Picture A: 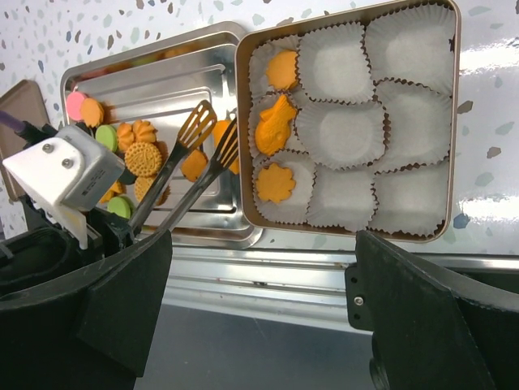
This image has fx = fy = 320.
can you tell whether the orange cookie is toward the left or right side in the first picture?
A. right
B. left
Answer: B. left
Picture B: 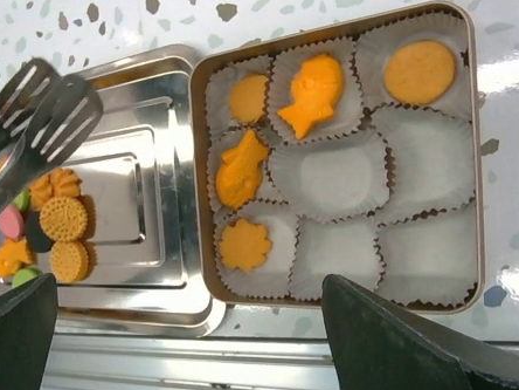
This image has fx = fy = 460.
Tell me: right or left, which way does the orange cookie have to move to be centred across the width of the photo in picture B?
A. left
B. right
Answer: B. right
